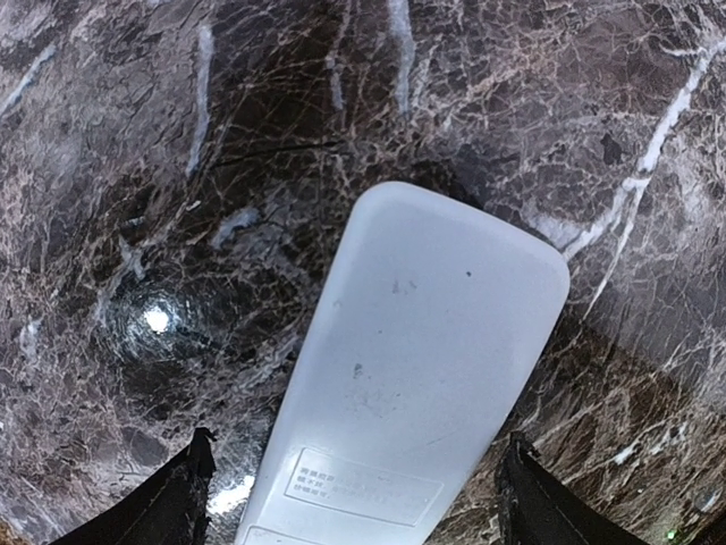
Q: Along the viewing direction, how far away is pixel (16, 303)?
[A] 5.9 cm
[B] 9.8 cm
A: B
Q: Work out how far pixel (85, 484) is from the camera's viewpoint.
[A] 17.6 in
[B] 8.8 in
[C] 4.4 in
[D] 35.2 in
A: C
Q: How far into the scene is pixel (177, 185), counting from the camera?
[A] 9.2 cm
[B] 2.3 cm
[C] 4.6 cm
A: A
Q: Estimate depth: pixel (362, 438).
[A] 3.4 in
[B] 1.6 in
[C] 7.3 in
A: A
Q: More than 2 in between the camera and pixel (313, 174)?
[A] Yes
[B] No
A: A
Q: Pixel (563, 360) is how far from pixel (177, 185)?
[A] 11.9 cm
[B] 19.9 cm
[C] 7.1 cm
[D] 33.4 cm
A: A
